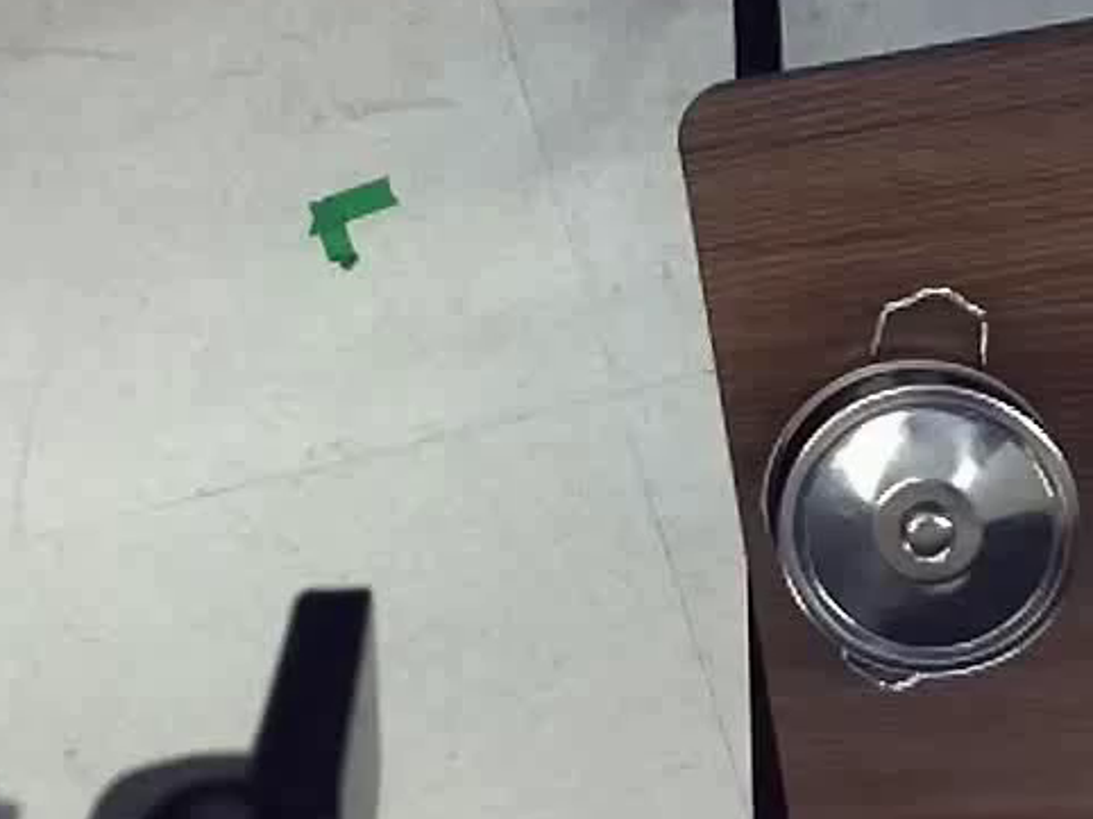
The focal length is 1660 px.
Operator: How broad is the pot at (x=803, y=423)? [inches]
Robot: 4.1 inches
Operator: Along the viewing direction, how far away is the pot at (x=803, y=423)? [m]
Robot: 0.584 metres
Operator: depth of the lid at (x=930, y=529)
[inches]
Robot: 22.5 inches
